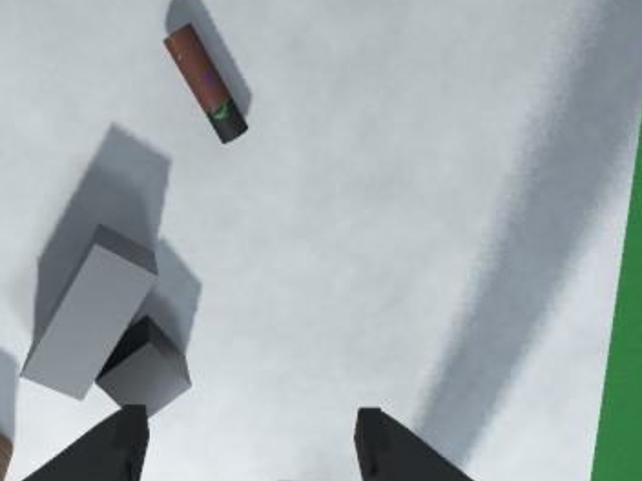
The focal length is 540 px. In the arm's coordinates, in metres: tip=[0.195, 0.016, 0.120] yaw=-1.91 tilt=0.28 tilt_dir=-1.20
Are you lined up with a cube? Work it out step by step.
Cube: at (144, 368)
Spot straight below the gripper: (200, 277)
Offset right in the image ≈ -0.031 m
Offset up in the image ≈ -0.032 m
Image right, in the arm's axes = (cos(yaw), sin(yaw)) = (cos(-1.91), sin(-1.91)) = (-0.333, -0.943)
Image up, in the arm's axes = (-sin(yaw), cos(yaw)) = (0.943, -0.333)
Move = offset right × image right + offset up × image up = -0.031 × (-0.333, -0.943) + (-0.032) × (0.943, -0.333) = (-0.020, 0.040) m
Target = tip + move = (0.195, 0.016) + (-0.020, 0.040) = (0.175, 0.056) m
Length of the move = √((-0.020)² + 0.040²) = 0.045 m
Lined up (within 0.02 m)? 0.045 ≥ 0.02, so no
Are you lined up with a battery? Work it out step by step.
Battery: at (207, 82)
Spot straight below the gripper: (200, 277)
Offset right in the image ≈ 0.004 m
Offset up in the image ≈ 0.094 m
Image right, in the arm's axes = (cos(yaw), sin(yaw)) = (cos(-1.91), sin(-1.91)) = (-0.333, -0.943)
Image up, in the arm's axes = (-sin(yaw), cos(yaw)) = (0.943, -0.333)
Move = offset right × image right + offset up × image up = 0.004 × (-0.333, -0.943) + 0.094 × (0.943, -0.333) = (0.087, -0.035) m
Target = tip + move = (0.195, 0.016) + (0.087, -0.035) = (0.282, -0.019) m
Length of the move = √(0.087² + (-0.035)²) = 0.094 m
Lined up (within 0.02 m)? 0.094 ≥ 0.02, so no
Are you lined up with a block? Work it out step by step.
Block: at (90, 314)
Spot straight below the gripper: (200, 277)
Offset right in the image ≈ -0.053 m
Offset up in the image ≈ -0.001 m
Image right, in the arm's axes = (cos(yaw), sin(yaw)) = (cos(-1.91), sin(-1.91)) = (-0.333, -0.943)
Image up, in the arm's axes = (-sin(yaw), cos(yaw)) = (0.943, -0.333)
Move = offset right × image right + offset up × image up = -0.053 × (-0.333, -0.943) + (-0.001) × (0.943, -0.333) = (0.017, 0.050) m
Target = tip + move = (0.195, 0.016) + (0.017, 0.050) = (0.212, 0.066) m
Length of the move = √(0.017² + 0.050²) = 0.053 m
Lined up (within 0.02 m)? 0.053 ≥ 0.02, so no
